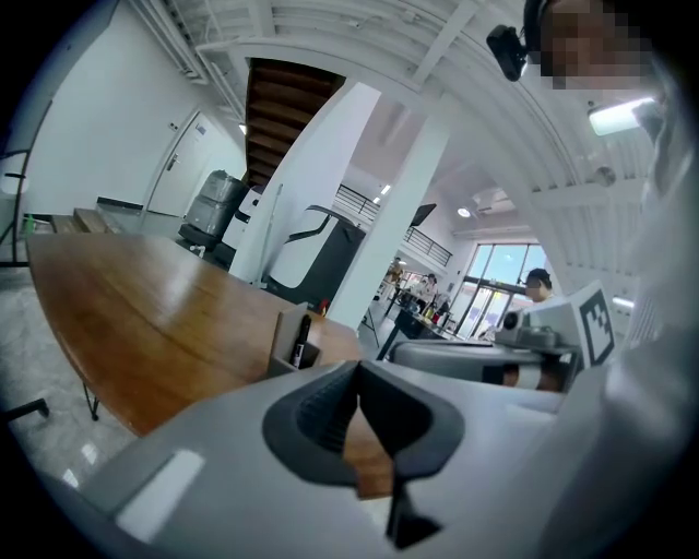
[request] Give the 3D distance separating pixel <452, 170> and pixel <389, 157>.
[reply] roughly 2.27 m
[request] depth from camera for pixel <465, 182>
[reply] roughly 4.73 m
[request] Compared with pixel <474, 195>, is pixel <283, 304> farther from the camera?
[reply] no
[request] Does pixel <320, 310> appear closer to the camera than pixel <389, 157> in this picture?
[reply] yes
